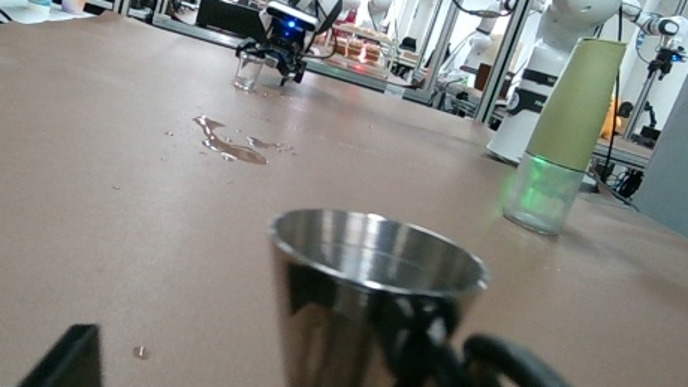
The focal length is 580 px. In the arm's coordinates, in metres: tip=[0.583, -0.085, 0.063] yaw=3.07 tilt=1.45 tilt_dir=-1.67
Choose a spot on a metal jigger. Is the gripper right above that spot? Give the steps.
Metal jigger: at (374, 292)
Where the gripper would land: (258, 361)
Offset right in the image ≈ 0.018 m
Offset up in the image ≈ -0.027 m, after correcting for the viewing angle (in raw pixels, the point is above the landing spot)
Image right, in the arm's axes = (cos(yaw), sin(yaw)) = (cos(3.07), sin(3.07)) = (-0.997, 0.072)
Image up, in the arm's axes = (-sin(yaw), cos(yaw)) = (-0.072, -0.997)
Move = offset right * image right + offset up * image up = 0.018 * (-0.997, 0.072) + (-0.027) * (-0.072, -0.997) = (-0.016, 0.028) m
New position = tip + move = (0.583, -0.085) + (-0.016, 0.028) = (0.567, -0.057) m
Length of the move = sqrt((-0.016)^2 + 0.028^2) = 0.032 m
Lined up (within 0.02 m)? 0.032 >= 0.02, so no
